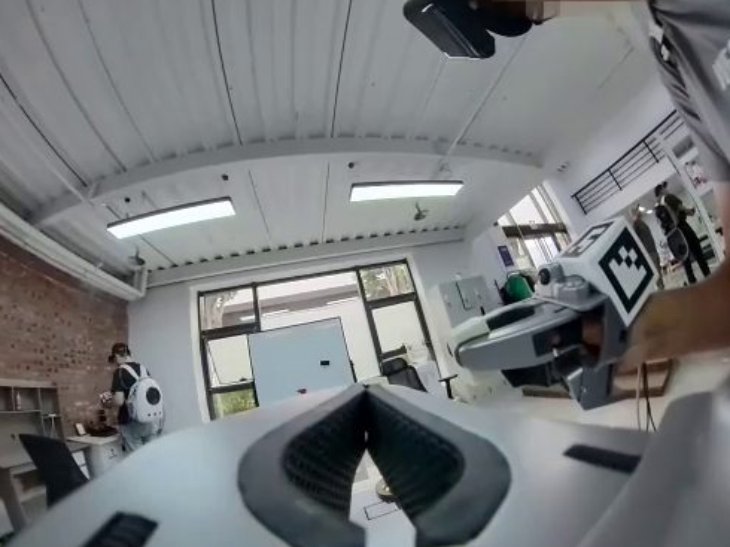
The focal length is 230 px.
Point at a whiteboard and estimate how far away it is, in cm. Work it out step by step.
Position in the image: (300, 359)
Endpoints: (253, 371), (346, 350)
Size in pixels = √((346 - 253)² + (371 - 350)²) = 95 px
Actual size ≈ 116.7 cm
Distance = focal length · actual size / size in pixels = 230 · 116.7 / 95 = 282.5 cm
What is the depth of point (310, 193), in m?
2.285
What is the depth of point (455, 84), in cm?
135.0
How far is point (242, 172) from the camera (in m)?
1.755
